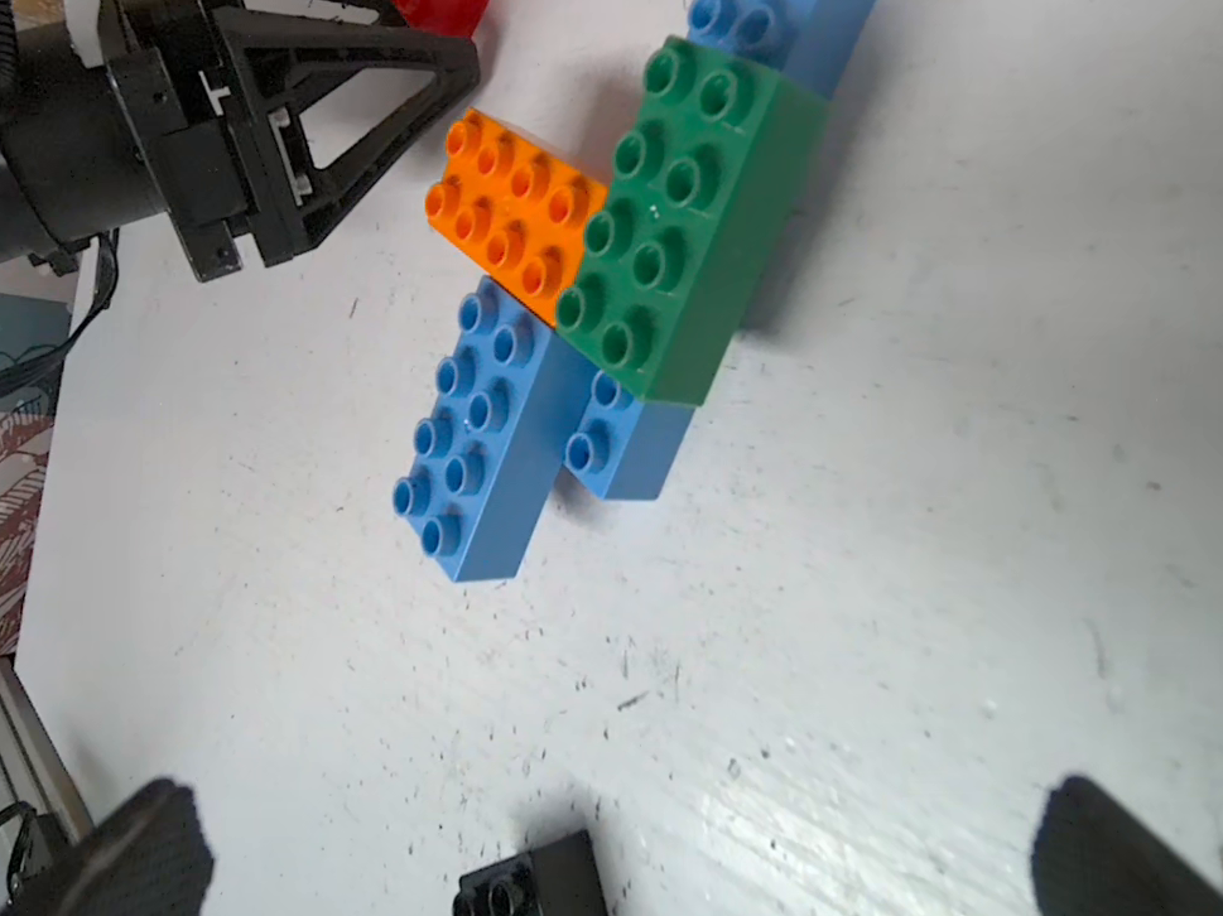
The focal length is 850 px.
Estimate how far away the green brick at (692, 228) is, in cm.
17.6
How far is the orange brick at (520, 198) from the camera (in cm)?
19.3
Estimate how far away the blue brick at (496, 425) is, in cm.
19.5
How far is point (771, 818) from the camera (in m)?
0.179
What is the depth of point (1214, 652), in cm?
13.0
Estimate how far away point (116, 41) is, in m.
0.231
